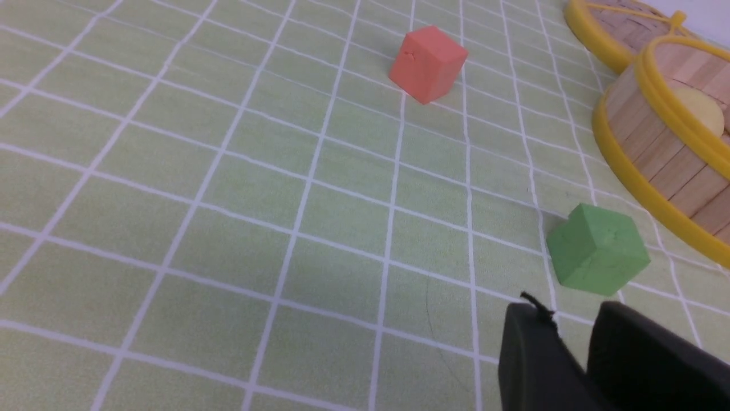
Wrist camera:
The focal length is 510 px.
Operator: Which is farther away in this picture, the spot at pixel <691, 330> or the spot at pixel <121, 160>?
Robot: the spot at pixel <691, 330>
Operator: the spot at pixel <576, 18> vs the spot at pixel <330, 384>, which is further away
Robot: the spot at pixel <576, 18>
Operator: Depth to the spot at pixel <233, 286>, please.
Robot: 8.6 inches
